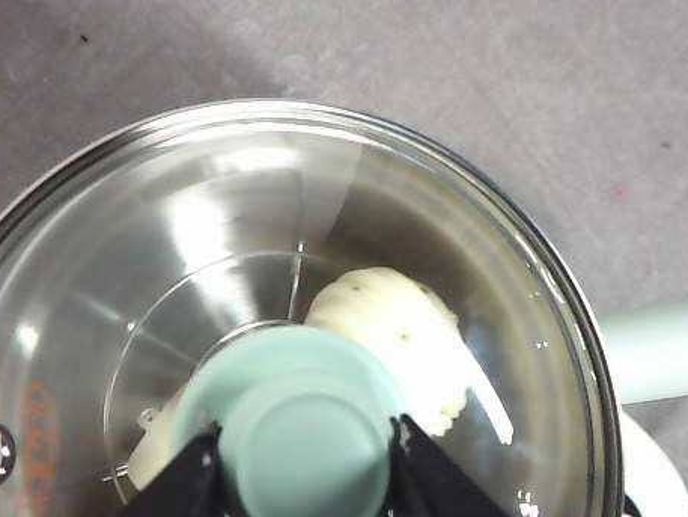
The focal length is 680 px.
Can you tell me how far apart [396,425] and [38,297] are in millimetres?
95

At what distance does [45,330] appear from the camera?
164mm

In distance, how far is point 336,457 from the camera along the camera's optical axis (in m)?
0.107

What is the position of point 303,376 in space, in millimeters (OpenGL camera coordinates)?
(-7, -19, -111)

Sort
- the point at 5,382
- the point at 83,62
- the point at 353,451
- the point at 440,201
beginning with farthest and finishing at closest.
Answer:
the point at 83,62
the point at 440,201
the point at 5,382
the point at 353,451

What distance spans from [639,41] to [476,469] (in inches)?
11.05

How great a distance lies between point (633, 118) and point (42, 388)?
0.315 m

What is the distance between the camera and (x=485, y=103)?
350mm

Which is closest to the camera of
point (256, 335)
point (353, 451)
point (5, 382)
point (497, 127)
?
point (353, 451)

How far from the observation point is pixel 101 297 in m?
0.175

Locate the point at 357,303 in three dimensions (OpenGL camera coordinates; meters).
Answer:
(0.004, -0.012, -0.187)

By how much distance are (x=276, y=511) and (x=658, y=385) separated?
15.6 centimetres

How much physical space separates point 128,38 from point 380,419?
27.2 cm

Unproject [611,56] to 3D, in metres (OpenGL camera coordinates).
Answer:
(0.138, 0.104, -0.366)

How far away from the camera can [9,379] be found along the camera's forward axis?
157 millimetres

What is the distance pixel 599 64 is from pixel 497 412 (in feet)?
0.820

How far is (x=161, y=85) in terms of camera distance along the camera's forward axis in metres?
0.323

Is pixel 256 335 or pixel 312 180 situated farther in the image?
pixel 312 180

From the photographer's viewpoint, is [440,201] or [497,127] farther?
[497,127]

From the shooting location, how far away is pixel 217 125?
164 mm

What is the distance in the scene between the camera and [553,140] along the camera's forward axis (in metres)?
0.353

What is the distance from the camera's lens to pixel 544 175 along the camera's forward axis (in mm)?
349

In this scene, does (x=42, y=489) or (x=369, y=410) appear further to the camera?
(x=42, y=489)
